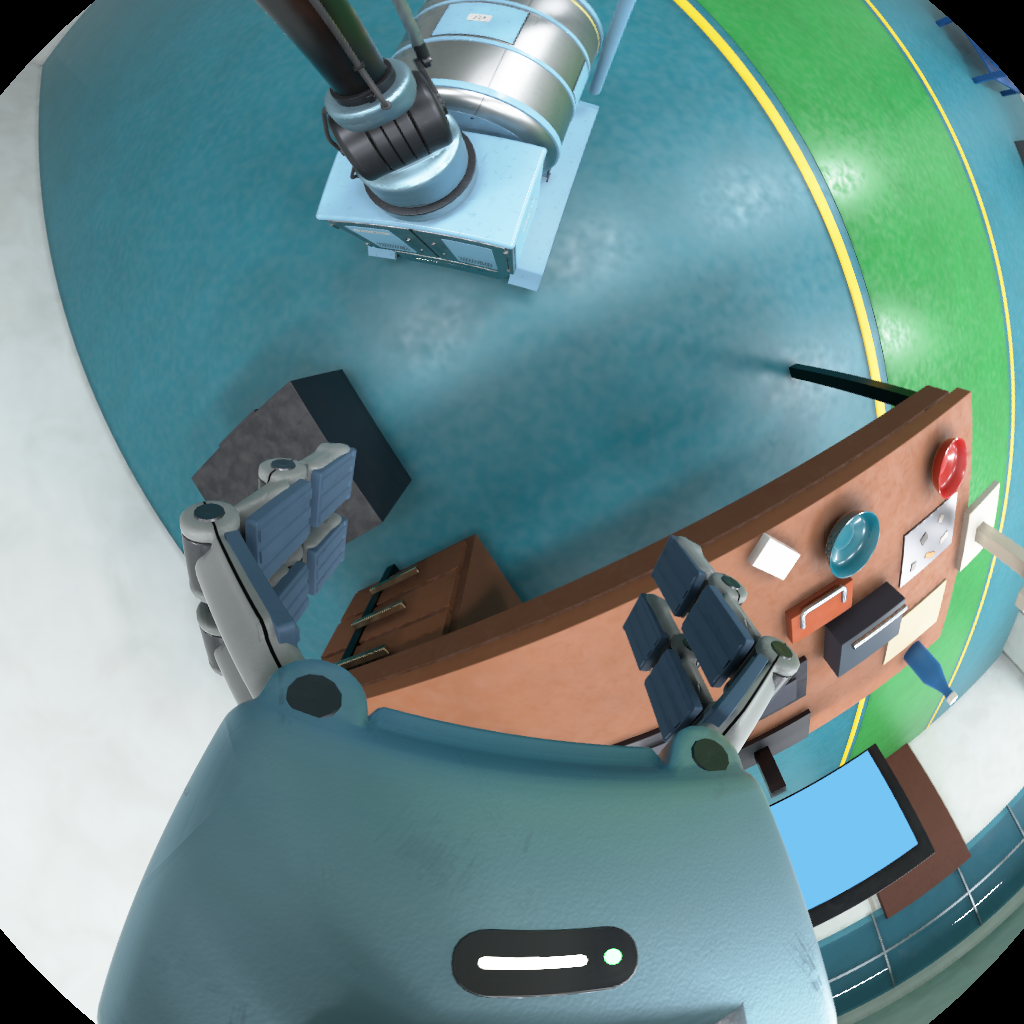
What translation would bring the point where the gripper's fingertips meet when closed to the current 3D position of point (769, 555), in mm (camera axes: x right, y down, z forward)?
(468, 65, 463)

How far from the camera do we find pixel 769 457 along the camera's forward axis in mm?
1353

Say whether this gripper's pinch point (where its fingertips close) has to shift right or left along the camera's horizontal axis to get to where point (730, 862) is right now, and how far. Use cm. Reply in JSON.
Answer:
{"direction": "right", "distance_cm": 3.2}

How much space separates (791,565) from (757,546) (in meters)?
0.095

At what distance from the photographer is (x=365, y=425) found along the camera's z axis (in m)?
1.244

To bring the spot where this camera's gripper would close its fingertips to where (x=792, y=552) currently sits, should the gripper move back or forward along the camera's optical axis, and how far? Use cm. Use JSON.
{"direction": "forward", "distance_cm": 46.1}

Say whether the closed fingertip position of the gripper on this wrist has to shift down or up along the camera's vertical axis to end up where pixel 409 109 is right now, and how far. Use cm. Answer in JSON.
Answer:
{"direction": "up", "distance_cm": 49.3}

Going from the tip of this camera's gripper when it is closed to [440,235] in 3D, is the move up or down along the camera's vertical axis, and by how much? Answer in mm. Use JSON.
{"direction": "up", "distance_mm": 521}

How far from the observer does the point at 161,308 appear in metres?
1.084

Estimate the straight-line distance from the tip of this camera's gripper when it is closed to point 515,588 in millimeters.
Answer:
1486

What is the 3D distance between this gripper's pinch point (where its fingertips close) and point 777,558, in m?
0.680

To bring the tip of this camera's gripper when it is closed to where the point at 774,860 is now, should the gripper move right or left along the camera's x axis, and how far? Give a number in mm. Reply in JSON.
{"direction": "right", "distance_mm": 40}

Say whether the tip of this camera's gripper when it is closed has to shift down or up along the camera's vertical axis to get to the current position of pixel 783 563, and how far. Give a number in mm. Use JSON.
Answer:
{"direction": "down", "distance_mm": 83}

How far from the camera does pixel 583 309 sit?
116.4 cm

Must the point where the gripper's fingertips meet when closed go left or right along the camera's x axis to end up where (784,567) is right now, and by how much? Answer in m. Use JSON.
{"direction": "right", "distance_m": 0.516}

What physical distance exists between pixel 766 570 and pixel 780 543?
2.24 inches

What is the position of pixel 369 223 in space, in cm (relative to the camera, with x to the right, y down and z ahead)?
(-26.5, -53.7, 57.2)

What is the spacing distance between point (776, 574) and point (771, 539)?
0.280ft

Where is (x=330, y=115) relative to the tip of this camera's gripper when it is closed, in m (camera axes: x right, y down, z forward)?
(-0.208, -0.474, 0.112)

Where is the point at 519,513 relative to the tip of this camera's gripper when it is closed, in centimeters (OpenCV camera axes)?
(3.1, -0.8, 131.7)
